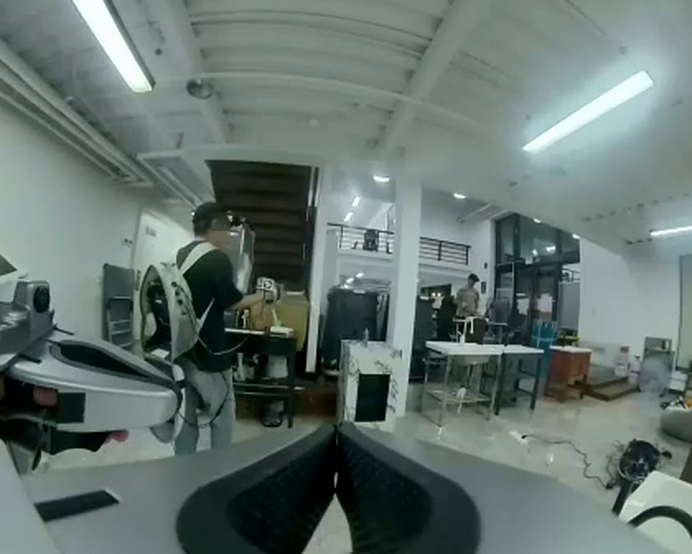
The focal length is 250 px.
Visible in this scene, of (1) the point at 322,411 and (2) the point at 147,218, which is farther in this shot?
(2) the point at 147,218

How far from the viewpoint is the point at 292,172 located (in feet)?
9.702

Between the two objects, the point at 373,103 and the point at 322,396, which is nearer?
the point at 373,103

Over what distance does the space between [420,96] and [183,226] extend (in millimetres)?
4818

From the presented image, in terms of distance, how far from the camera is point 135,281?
9.864ft

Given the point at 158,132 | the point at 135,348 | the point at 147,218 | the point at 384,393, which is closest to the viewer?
the point at 384,393

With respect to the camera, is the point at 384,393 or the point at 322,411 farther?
the point at 322,411

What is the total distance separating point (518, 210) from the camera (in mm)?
3003

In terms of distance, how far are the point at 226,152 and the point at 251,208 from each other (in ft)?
3.048

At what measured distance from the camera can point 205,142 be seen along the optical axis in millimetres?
2523

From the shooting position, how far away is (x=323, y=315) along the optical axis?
2.820 meters

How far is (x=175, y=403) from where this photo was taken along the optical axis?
0.422ft

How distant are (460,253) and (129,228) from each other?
6071mm

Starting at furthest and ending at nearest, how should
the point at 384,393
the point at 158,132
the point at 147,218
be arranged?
1. the point at 147,218
2. the point at 158,132
3. the point at 384,393

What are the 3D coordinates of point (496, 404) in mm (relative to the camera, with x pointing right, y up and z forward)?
(1777, -1454, 2415)

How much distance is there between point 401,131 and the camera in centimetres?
207.9

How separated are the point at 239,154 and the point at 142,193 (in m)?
2.113

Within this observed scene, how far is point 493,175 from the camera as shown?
2.759 metres

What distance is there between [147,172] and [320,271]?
2629 mm

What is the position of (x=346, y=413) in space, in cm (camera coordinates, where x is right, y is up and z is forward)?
(0.9, -110.7, 184.6)

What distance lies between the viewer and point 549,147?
6.530 ft

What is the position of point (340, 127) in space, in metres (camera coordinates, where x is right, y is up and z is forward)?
(-0.055, 1.517, 2.362)

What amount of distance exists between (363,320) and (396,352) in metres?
0.753
